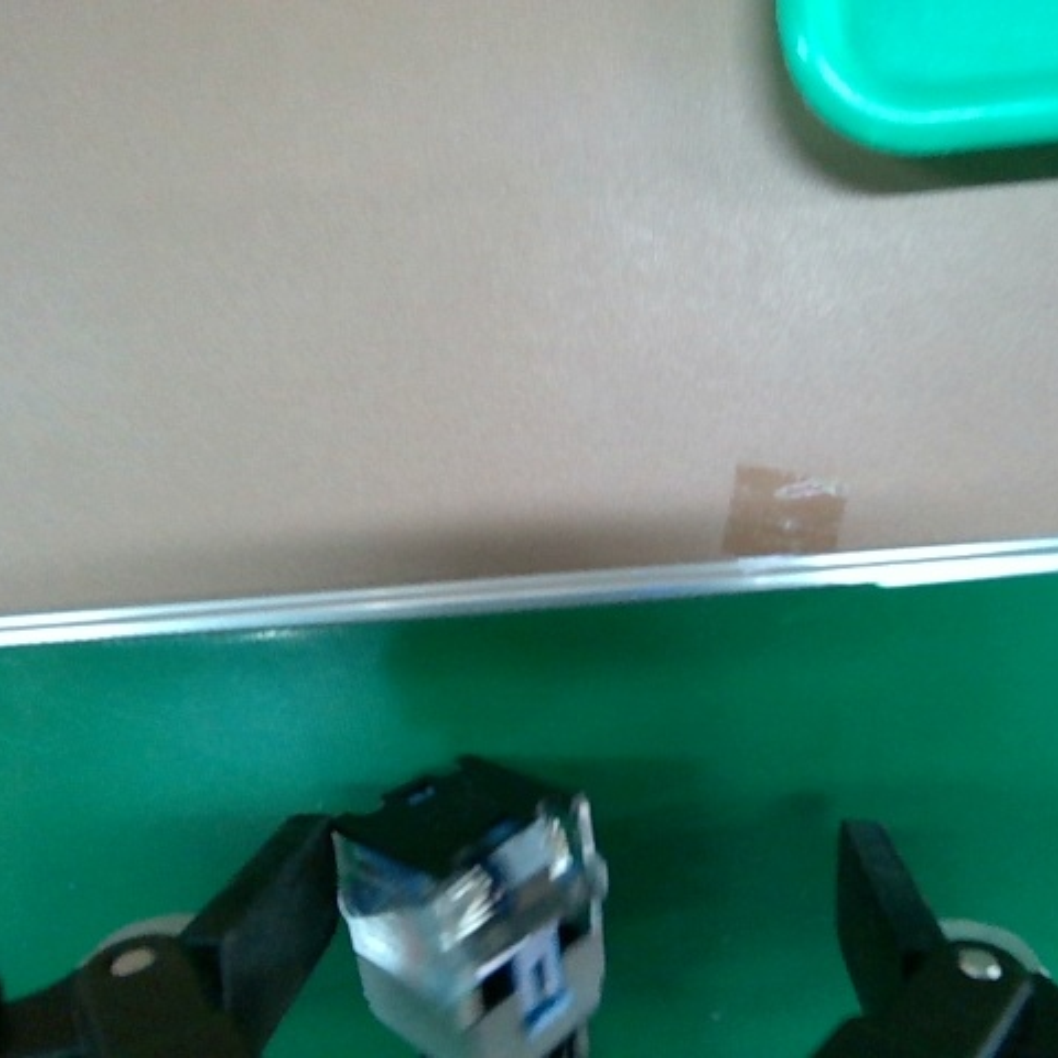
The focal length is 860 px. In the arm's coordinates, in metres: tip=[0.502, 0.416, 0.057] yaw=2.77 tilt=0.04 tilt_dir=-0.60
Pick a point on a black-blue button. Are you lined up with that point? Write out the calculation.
Black-blue button: pixel (474, 913)
Spot straight below the gripper: (597, 842)
Error right in the picture ≈ -0.016 m
Error up in the picture ≈ 0.005 m (as if seen from straight overhead; perspective puts the point's pixel below the landing spot)
Picture right, in the arm's axes = (cos(yaw), sin(yaw)) = (cos(2.77), sin(2.77)) = (-0.932, 0.363)
Picture up, in the arm's axes = (-sin(yaw), cos(yaw)) = (-0.363, -0.932)
Move = error right × picture right + error up × picture up = -0.016 × (-0.932, 0.363) + 0.005 × (-0.363, -0.932) = (0.013, -0.010) m
Goal = tip + move = (0.502, 0.416) + (0.013, -0.010) = (0.515, 0.406) m
Distance to move = √(0.013² + (-0.010)²) = 0.016 m
Lined up (within 0.02 m)? 0.016 < 0.02, so yes
